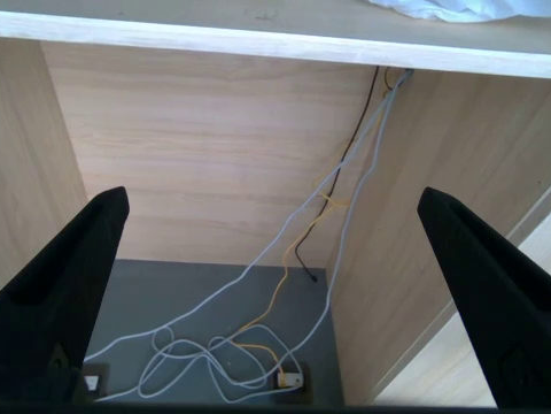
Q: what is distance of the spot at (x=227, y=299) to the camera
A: around 1225 mm
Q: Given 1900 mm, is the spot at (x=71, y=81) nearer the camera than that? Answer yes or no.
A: yes
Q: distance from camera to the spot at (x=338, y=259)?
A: around 1196 mm
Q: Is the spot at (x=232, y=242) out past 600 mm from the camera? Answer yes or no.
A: yes
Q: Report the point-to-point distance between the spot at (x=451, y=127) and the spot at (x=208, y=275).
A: around 881 mm
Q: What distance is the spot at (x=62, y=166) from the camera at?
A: around 900 mm
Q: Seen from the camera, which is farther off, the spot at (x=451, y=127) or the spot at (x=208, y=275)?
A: the spot at (x=208, y=275)
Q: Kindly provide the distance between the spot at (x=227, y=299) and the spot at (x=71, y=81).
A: around 759 mm
